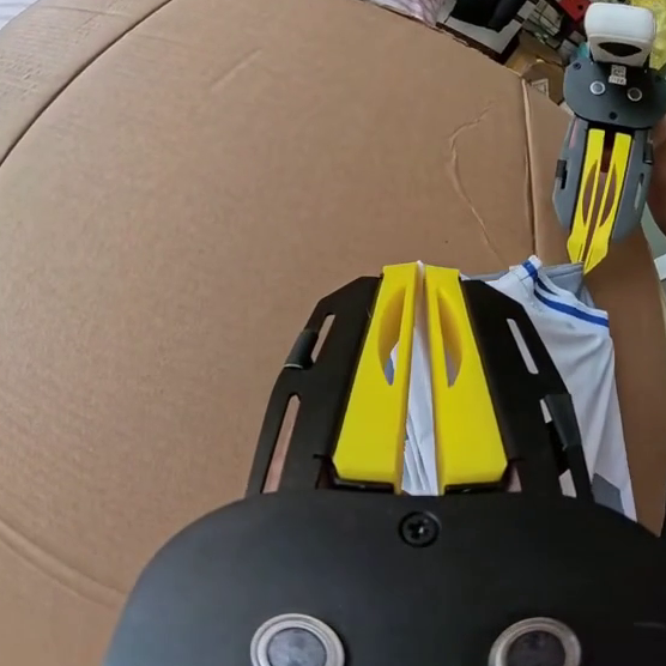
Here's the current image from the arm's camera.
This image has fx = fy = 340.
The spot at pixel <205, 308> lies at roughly 25.2 cm from the camera.
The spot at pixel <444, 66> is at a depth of 38.1 cm.
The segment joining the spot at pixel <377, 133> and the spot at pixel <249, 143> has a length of 13.9 cm.
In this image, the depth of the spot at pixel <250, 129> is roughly 29.4 cm.
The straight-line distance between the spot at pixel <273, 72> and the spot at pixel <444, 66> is 26.6 cm.
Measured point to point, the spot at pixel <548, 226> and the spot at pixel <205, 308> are 38.6 cm apart.
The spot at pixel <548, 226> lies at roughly 34.2 cm from the camera.
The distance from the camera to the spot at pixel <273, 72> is 31.7 cm.
